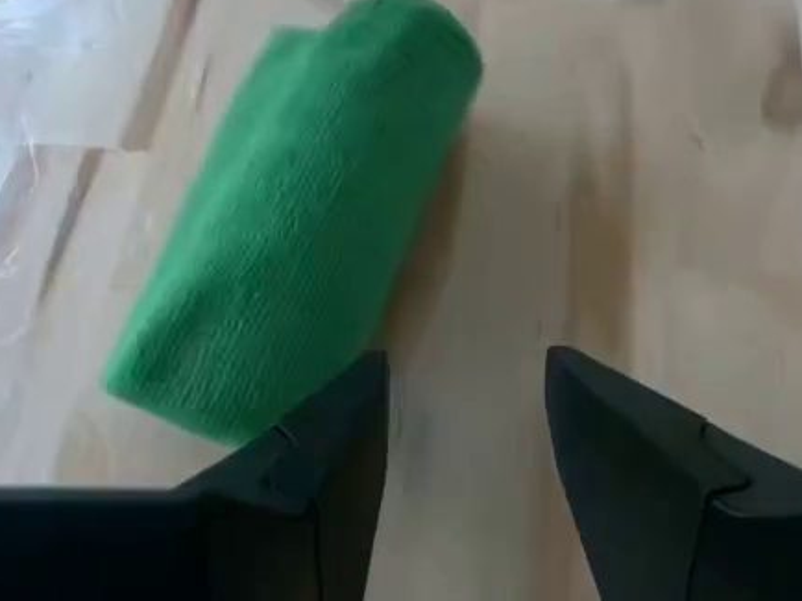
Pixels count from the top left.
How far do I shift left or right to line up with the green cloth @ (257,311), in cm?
Left by 3.9 centimeters

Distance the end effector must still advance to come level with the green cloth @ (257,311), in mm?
12 millimeters

